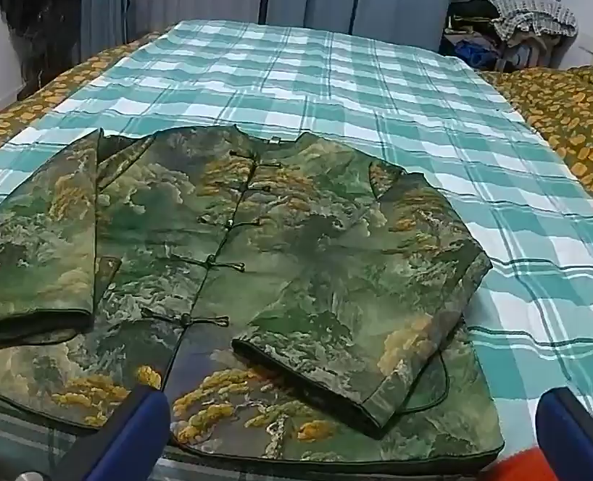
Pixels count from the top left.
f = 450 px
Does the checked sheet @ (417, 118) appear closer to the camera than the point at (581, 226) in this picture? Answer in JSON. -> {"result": false}
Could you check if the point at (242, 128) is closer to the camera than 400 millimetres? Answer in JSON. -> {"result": false}
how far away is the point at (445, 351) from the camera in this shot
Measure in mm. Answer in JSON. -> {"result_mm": 403}
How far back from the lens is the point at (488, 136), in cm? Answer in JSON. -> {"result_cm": 105.4}
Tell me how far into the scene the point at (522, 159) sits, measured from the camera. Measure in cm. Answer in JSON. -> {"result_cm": 95.6}
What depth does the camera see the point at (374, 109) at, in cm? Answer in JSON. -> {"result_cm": 109.0}
